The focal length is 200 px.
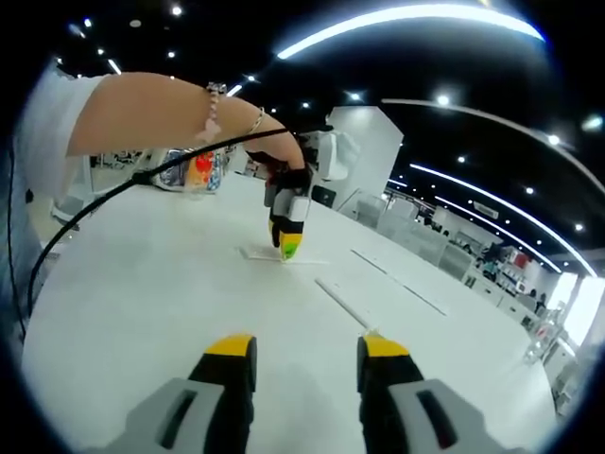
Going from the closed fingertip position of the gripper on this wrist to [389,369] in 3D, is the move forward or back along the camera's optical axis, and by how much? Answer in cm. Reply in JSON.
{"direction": "back", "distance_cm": 5.6}

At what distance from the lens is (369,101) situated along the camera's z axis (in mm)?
2641

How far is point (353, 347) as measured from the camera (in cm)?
17.9

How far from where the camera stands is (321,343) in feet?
0.56

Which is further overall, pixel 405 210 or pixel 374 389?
pixel 405 210

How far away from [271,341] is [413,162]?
5.25 m

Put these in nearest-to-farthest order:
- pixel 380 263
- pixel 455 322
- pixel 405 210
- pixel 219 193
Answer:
pixel 455 322 → pixel 380 263 → pixel 219 193 → pixel 405 210

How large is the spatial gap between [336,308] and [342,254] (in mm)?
233

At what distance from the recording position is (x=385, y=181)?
3.21 m

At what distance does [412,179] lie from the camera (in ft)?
15.55

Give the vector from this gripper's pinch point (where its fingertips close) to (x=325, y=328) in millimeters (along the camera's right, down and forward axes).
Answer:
(11, 37, 69)

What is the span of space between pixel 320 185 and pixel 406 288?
9.651ft

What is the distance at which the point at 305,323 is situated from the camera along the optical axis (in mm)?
193

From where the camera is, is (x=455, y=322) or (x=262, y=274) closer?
(x=262, y=274)

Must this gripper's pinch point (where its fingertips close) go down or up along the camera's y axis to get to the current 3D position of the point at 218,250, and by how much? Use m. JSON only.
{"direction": "up", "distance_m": 0.043}

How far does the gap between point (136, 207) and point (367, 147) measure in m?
3.06

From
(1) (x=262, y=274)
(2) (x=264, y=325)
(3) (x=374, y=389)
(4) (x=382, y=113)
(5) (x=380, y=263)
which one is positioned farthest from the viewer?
(4) (x=382, y=113)

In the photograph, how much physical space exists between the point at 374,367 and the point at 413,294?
0.37 metres

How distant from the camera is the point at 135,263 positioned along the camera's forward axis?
0.525 feet

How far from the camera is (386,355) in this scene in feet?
0.28

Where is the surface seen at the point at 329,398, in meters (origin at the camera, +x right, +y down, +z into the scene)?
(0.019, 0.117, 0.114)

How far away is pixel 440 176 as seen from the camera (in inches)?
152.64

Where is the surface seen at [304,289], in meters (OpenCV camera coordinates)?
(0.001, 0.064, 0.257)

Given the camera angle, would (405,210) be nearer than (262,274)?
No

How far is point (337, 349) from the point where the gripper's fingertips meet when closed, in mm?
68

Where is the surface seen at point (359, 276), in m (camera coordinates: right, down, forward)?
(0.106, 0.068, 0.369)

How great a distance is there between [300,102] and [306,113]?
443 millimetres
